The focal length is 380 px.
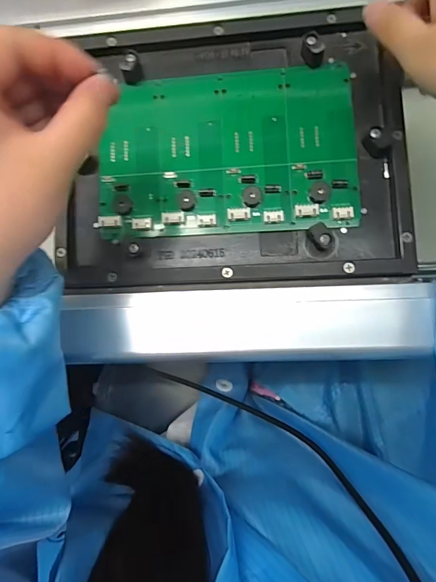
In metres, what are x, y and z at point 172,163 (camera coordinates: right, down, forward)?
(-0.033, -0.093, 0.275)

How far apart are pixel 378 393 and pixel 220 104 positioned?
1.163ft

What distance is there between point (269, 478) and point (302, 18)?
0.36 meters

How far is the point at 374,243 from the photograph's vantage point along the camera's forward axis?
265mm

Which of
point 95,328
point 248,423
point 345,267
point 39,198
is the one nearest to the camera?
point 39,198

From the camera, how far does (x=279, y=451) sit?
384 millimetres

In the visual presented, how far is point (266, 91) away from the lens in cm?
27.6

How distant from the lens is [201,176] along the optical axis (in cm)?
27.1

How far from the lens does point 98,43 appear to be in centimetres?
27.4

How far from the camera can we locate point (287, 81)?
0.28m

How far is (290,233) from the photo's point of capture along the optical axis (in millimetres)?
268

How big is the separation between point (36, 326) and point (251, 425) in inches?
12.10

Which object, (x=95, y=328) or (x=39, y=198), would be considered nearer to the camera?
(x=39, y=198)

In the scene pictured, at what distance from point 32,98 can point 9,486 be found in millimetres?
206

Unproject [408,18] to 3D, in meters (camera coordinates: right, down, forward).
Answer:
(0.101, -0.145, 0.206)

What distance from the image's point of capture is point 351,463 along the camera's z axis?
0.33 m

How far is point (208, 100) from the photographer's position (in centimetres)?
27.7

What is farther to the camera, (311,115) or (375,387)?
(375,387)

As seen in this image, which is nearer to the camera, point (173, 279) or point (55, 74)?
point (55, 74)

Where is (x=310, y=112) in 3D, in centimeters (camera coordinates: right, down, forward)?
(6.5, -12.7, 27.3)

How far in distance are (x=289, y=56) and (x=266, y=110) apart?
0.05m

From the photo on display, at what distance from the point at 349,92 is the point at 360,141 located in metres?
0.04

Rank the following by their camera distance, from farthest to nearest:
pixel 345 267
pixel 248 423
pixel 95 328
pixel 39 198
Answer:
pixel 248 423 → pixel 95 328 → pixel 345 267 → pixel 39 198
